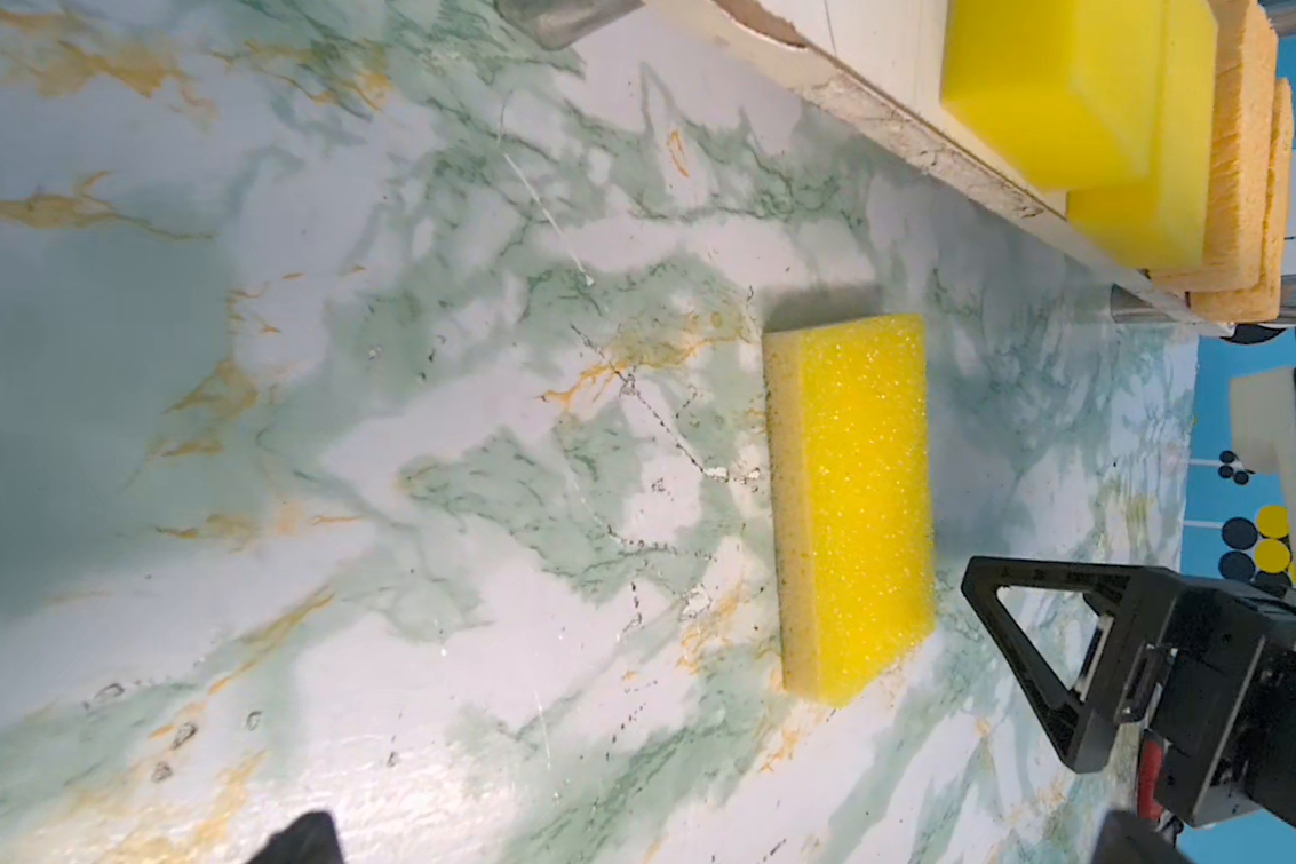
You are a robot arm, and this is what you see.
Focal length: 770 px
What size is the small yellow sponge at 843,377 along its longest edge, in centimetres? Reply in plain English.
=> The longest side of the small yellow sponge at 843,377 is approximately 11.8 cm.
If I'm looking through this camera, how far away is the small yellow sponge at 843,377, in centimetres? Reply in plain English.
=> The z-distance from the camera to the small yellow sponge at 843,377 is 25.3 cm.
